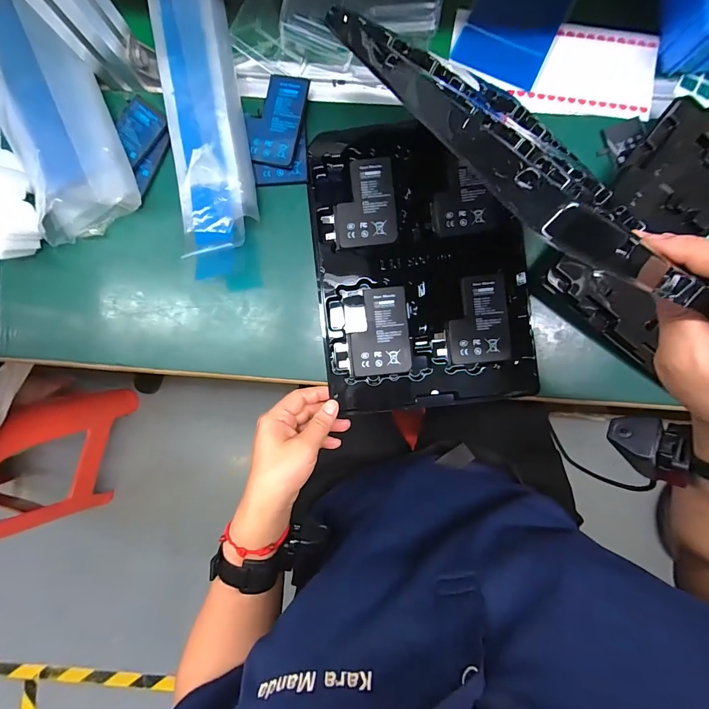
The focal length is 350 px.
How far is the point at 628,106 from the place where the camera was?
36.0 cm

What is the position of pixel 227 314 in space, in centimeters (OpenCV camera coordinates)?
(-13.4, -4.3, 37.5)

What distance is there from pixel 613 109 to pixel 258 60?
1.199ft

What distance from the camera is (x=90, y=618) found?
3.727 ft

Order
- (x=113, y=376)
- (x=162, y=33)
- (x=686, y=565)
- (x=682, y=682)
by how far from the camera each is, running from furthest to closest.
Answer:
(x=113, y=376) → (x=162, y=33) → (x=686, y=565) → (x=682, y=682)

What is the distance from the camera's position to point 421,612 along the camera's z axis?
217mm

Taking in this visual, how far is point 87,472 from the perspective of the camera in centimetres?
97.2

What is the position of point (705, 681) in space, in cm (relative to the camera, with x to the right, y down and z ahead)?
(17.0, 15.8, 17.1)

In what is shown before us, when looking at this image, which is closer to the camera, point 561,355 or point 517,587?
point 517,587

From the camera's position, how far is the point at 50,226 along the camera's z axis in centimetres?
35.8

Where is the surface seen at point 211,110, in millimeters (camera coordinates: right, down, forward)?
(-137, -234, 339)

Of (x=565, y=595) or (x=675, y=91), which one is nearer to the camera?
(x=565, y=595)

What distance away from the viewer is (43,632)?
43.75 inches

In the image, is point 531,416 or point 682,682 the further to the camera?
point 531,416

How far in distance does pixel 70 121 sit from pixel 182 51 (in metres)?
0.126

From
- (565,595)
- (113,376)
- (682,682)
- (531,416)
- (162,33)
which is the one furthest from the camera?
(113,376)

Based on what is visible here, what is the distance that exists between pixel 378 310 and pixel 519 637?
0.894 ft

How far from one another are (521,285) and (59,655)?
5.464 feet

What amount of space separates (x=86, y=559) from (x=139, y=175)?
4.341ft

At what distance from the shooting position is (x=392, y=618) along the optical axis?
217 millimetres

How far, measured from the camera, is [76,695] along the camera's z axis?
1.071m

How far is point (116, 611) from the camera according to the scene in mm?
1146

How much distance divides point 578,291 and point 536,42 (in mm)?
265
